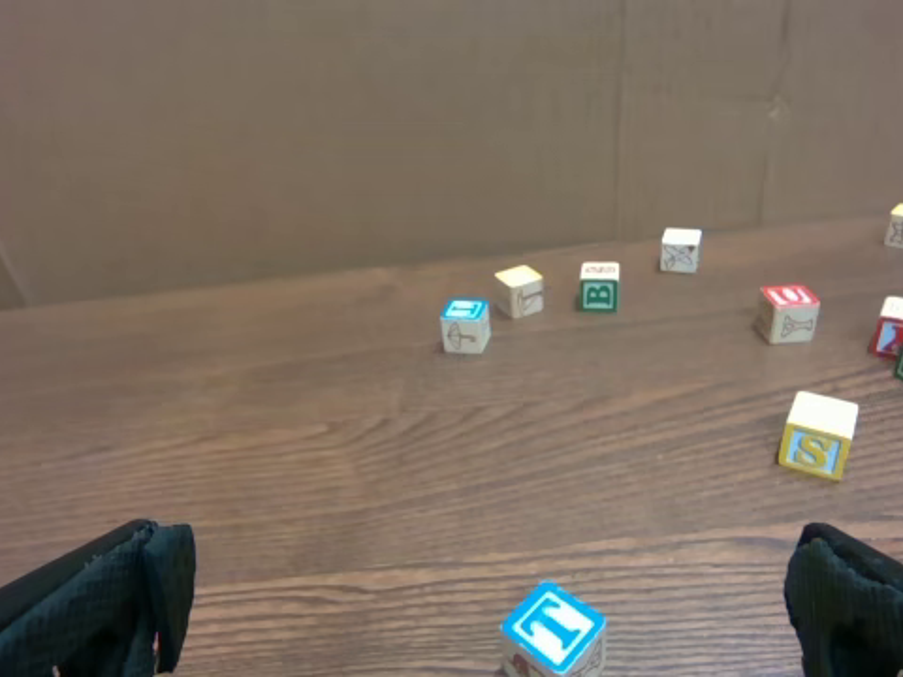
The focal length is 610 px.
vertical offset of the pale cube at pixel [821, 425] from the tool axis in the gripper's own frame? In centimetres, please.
Down 10.4 centimetres
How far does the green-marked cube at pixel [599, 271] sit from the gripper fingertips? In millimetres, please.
423 millimetres
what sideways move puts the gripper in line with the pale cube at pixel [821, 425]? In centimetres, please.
Right 18.3 centimetres
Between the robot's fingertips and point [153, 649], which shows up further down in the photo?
Point [153, 649]
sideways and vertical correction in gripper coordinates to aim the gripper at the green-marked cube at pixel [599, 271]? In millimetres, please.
Right 108 millimetres, down 96 millimetres
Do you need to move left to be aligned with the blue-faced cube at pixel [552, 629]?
No
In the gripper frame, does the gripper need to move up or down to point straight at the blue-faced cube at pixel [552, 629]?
Down
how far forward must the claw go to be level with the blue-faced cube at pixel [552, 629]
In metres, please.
0.087 metres
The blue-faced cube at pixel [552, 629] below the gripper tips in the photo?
Yes
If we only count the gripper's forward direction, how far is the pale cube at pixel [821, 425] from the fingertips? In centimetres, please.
19.0 centimetres
